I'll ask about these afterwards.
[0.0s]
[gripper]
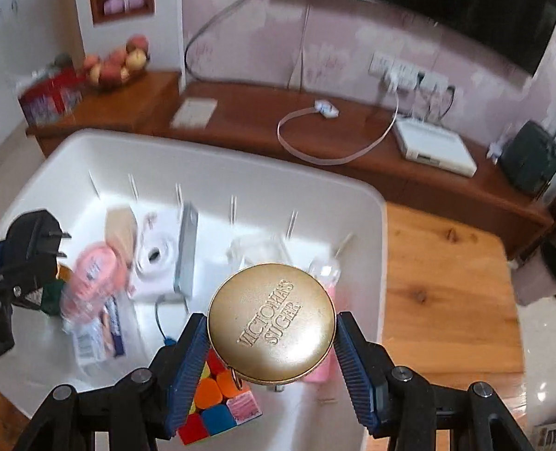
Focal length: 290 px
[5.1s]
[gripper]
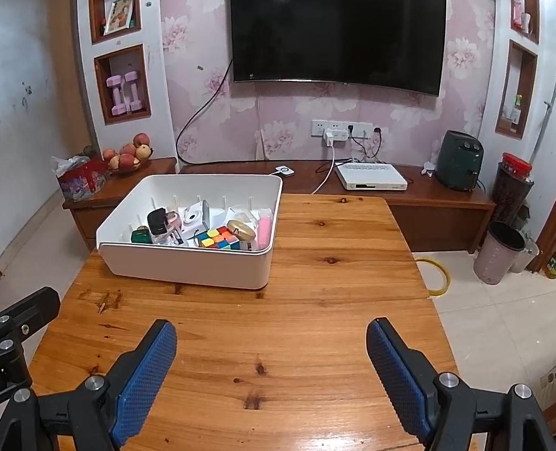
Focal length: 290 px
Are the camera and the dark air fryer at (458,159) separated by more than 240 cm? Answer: No
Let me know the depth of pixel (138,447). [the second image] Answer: 22.4 cm
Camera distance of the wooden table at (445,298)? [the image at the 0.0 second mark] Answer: 26.5 cm
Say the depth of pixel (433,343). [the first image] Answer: 23.3 cm
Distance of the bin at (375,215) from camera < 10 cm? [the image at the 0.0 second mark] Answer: No
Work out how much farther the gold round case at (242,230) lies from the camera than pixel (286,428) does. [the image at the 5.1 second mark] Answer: 19.9 cm
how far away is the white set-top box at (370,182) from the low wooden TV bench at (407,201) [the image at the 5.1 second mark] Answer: 19.7 cm
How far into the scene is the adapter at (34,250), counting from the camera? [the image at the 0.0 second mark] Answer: 11.7 cm
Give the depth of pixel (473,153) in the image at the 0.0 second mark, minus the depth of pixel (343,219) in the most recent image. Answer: 41.2 cm
